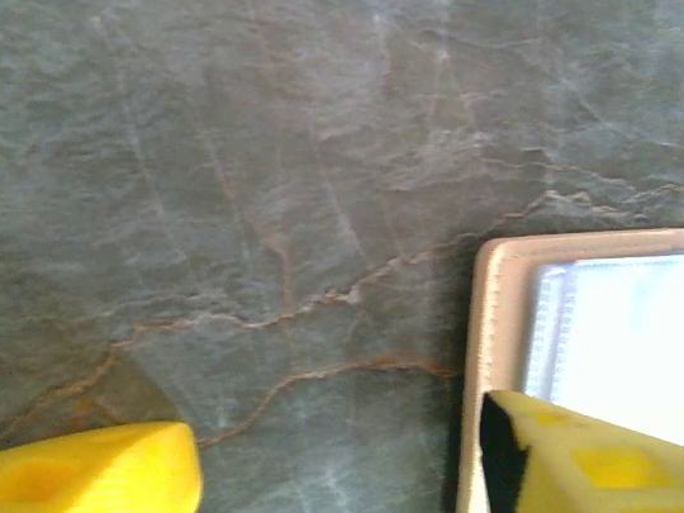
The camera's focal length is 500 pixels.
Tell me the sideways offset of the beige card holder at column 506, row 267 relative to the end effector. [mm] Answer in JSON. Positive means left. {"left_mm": -33}
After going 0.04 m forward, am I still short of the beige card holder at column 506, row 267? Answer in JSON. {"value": false}
